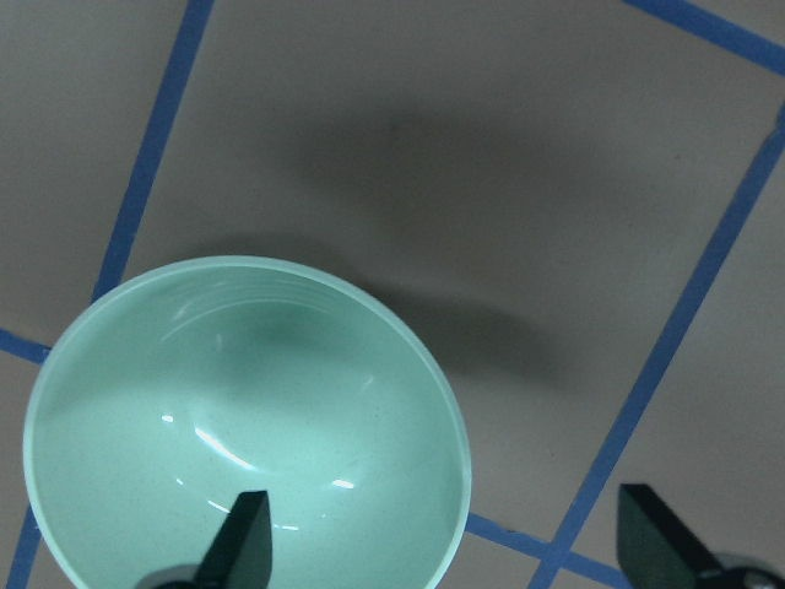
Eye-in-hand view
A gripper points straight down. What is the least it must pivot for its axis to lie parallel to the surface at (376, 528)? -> approximately 28 deg
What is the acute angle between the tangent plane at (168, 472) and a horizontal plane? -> approximately 64 deg
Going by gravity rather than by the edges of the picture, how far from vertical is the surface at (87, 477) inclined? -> approximately 19 deg
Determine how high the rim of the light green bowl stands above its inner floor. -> approximately 2.4 in
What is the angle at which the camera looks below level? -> approximately 79 deg
